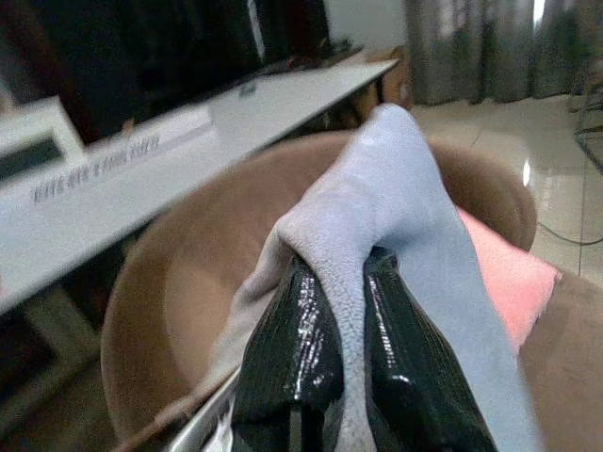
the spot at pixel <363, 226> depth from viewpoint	9 cm.
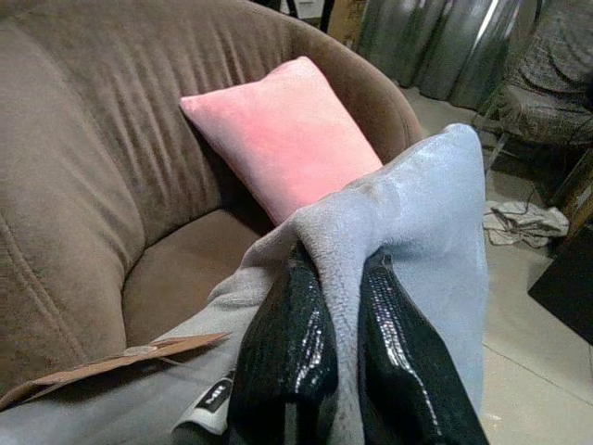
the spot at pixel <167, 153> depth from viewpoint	58 cm.
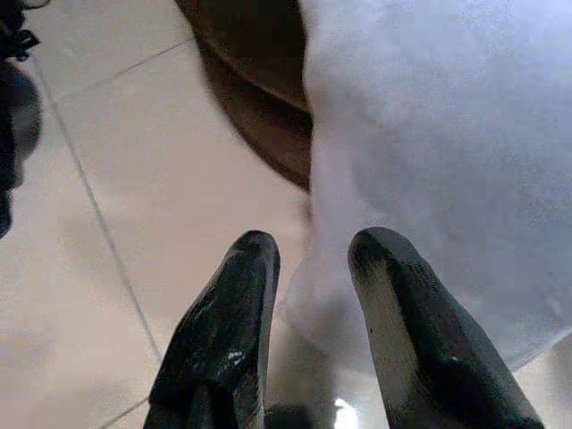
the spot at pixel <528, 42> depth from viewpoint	12 cm.
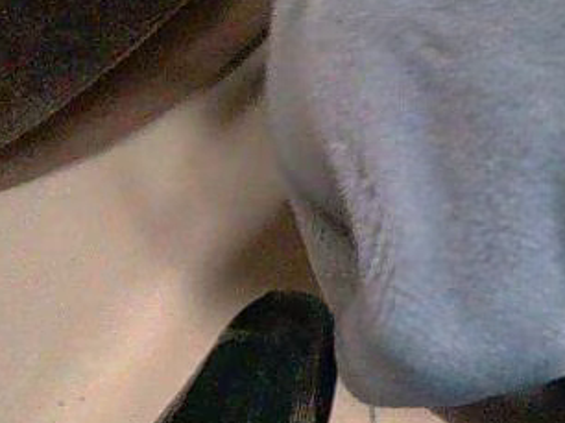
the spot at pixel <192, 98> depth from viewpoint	43 cm.
